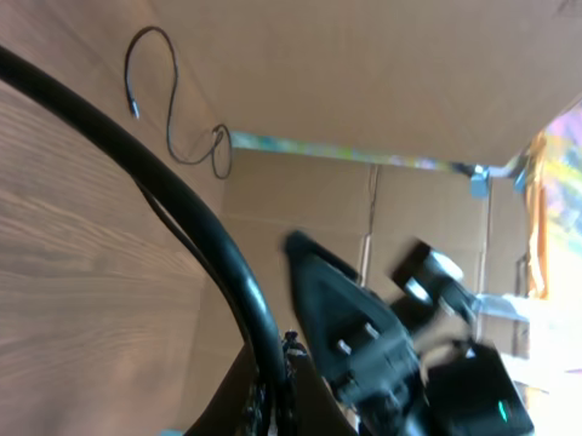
Ranking point (47, 397) and point (204, 195) by distance from the camera, which comes out farther?
1) point (204, 195)
2) point (47, 397)
1
Distance of point (56, 274) from the lens?
1) 34.3 cm
2) 50.7 cm
2
How far apart are point (153, 273) and point (526, 223) in real space, point to point?
1) 734.3 cm
2) 369.9 cm
3) 93.9 cm
4) 186.3 cm
3
Of point (291, 200) and point (153, 273), which one is farther from the camera?
1) point (153, 273)
2) point (291, 200)
2
What's the depth of point (517, 194) in this frame?
1) 62.6 cm
2) 106.5 cm
2
